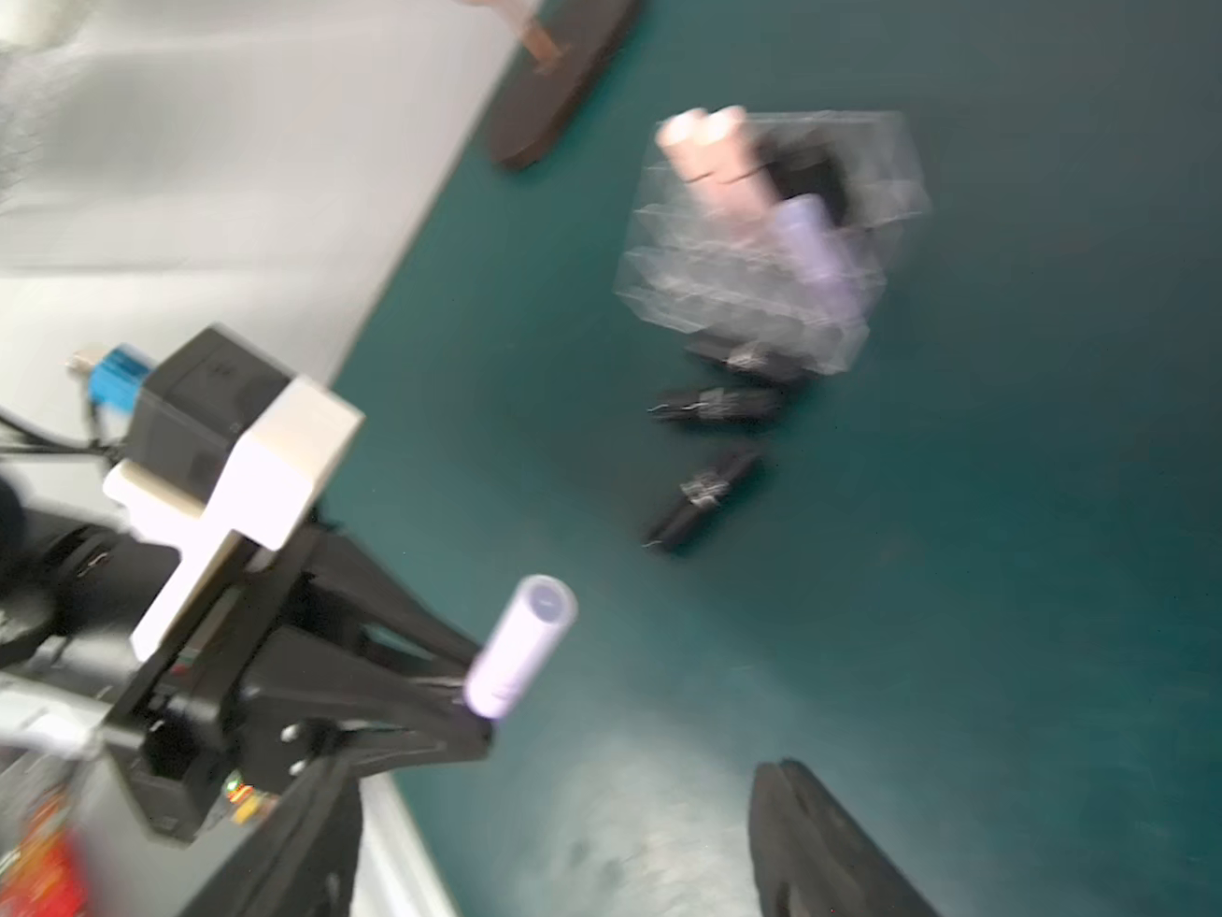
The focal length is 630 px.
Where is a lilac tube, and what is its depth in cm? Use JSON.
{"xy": [536, 620], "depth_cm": 18.5}
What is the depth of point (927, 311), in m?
0.334
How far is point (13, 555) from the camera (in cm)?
20.1
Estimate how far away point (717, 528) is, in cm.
36.4
